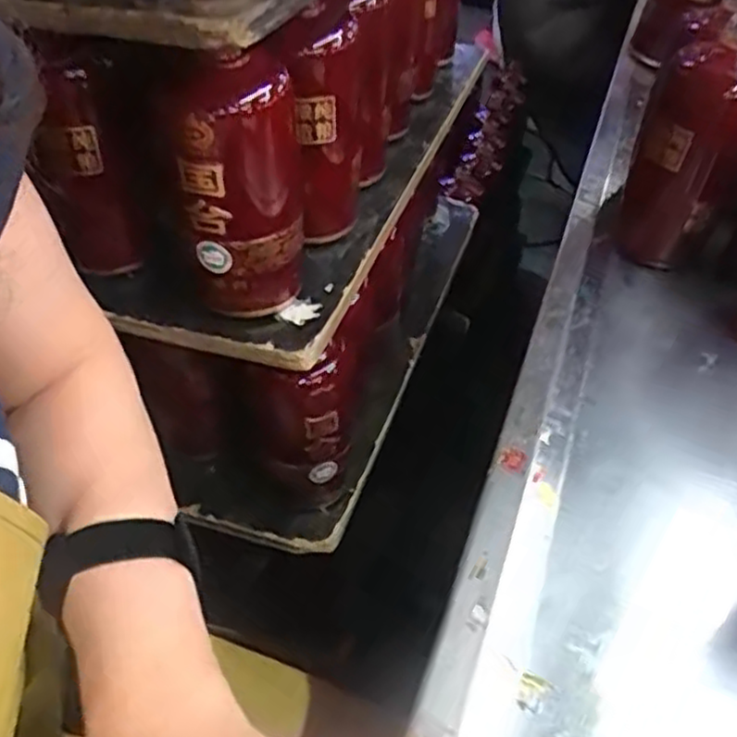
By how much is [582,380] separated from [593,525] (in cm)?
11.7

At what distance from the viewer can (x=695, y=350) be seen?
55.0 centimetres

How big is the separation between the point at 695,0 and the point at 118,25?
80.9cm

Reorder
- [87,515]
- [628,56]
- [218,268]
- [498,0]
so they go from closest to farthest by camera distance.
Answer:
1. [87,515]
2. [218,268]
3. [628,56]
4. [498,0]

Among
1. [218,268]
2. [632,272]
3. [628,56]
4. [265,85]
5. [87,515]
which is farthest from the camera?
[628,56]

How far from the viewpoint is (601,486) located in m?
0.448

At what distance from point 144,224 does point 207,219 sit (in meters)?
0.096

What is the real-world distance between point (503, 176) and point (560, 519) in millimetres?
1322

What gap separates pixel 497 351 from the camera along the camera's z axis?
4.015 ft

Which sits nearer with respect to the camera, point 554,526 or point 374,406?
point 554,526

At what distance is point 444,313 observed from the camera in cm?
123.4

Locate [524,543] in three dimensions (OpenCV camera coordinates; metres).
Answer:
(0.089, 0.100, 0.417)

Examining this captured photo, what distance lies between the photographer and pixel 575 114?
1.297 m

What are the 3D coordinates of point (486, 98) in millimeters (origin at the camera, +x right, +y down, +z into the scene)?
(228, -522, 1418)

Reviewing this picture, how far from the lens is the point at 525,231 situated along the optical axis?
5.589 ft

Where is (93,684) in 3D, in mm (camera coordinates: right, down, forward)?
(-103, 119, 276)

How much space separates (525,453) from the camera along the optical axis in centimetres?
46.5

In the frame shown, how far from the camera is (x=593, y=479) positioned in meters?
0.454

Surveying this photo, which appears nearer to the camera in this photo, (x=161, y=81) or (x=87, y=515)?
(x=87, y=515)

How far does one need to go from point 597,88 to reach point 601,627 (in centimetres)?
101.7

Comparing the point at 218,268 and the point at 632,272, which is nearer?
the point at 218,268

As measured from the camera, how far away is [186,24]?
35.0cm

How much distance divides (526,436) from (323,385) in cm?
15.8
